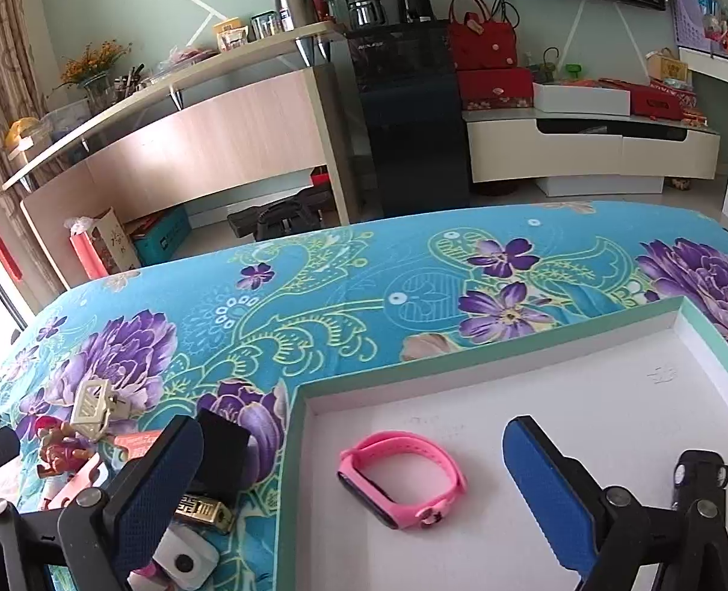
<question>Tell me the distance between the camera and the point at [48, 422]. Tell me briefly.</question>
<answer>Maybe 21.8 cm.</answer>
<question>Say the depth of the point at [381, 308]. Tell me briefly.</question>
<answer>30.4 cm from the camera.</answer>
<question>Can you estimate how far the point at [92, 85] is from the point at [48, 422]? Answer in a sentence.</question>
<answer>The distance is about 172.8 cm.</answer>
<question>What's the z-distance of the point at [259, 280] from the camera? Tell me briefly.</question>
<answer>36.8 cm or so.</answer>
